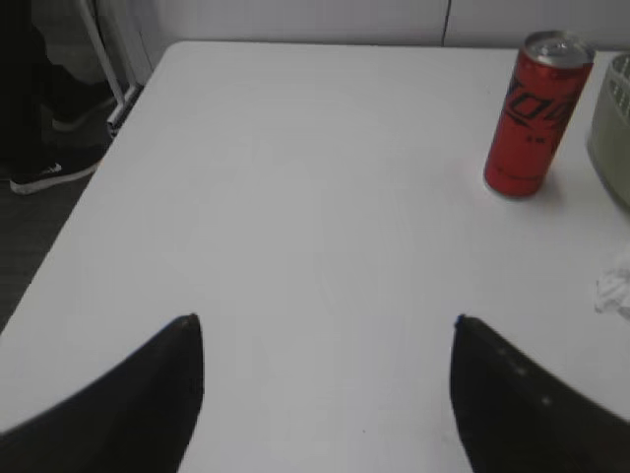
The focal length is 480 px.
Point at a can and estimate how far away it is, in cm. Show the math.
Pixel: (554, 61)
Edge pixels: (505, 101), (566, 126)
Apparent size = √((566 - 505)² + (126 - 101)²) = 66 px
Physical size ≈ 5.5 cm
Distance from the camera = focal length · physical size / apparent size = 480 · 5.5 / 66 = 40.0 cm
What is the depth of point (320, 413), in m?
0.340
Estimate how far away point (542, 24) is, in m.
0.666
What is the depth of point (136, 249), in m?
0.445
